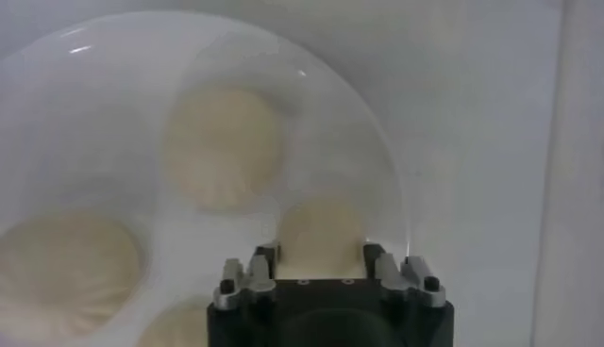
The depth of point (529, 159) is 0.30 m.
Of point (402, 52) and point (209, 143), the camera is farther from point (402, 52).
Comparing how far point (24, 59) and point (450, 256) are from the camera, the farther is point (450, 256).
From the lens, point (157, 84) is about 0.20 m away.
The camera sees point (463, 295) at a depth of 0.29 m.
